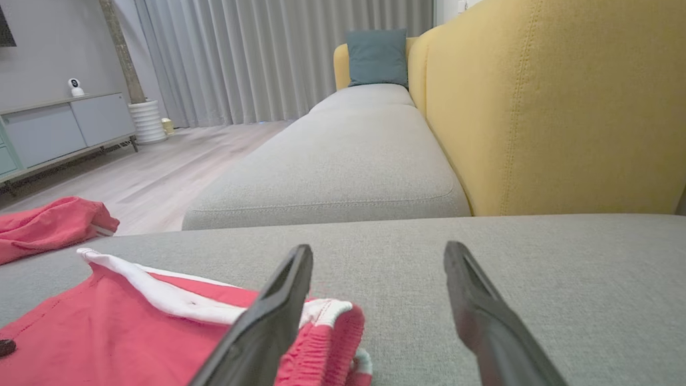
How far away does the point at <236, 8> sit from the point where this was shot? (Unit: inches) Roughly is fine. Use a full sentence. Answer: Seen from the camera, the point at <236, 8> lies at a depth of 140 in.
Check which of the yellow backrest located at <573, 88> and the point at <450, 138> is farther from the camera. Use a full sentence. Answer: Comparing the point at <450, 138> and the yellow backrest located at <573, 88>, the more distant object is the point at <450, 138>.
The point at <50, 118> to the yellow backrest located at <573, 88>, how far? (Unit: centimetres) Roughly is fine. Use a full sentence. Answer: A string stretched from the point at <50, 118> to the yellow backrest located at <573, 88> would measure 291 cm.
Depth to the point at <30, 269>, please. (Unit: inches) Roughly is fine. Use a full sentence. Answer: Along the camera's viewing axis, the point at <30, 269> is 16 in out.
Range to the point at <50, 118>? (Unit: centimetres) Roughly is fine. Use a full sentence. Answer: Seen from the camera, the point at <50, 118> lies at a depth of 229 cm.
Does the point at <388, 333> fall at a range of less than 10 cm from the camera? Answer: No
